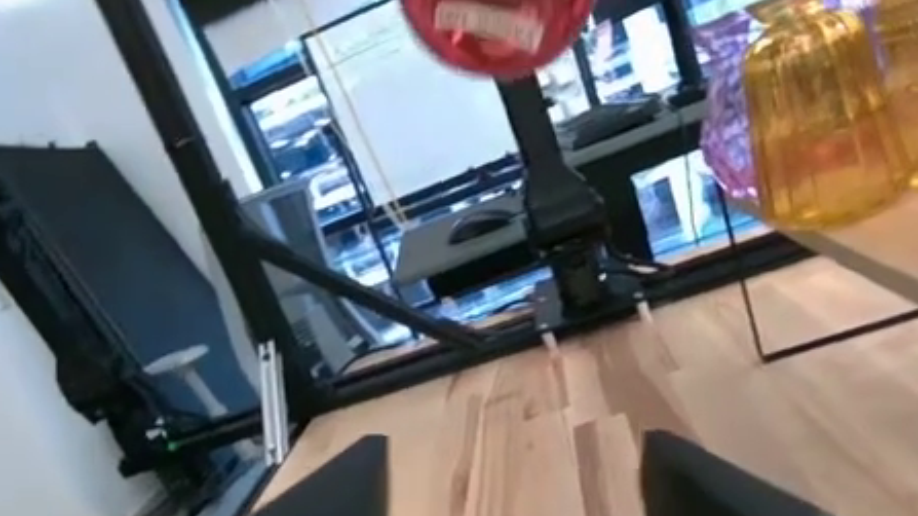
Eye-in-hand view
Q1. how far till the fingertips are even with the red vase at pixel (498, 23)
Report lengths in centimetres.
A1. Around 14.6 centimetres

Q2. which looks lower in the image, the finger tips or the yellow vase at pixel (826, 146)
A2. The finger tips

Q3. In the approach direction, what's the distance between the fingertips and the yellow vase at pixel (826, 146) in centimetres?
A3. Around 21.9 centimetres

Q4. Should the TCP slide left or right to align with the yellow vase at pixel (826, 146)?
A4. Right

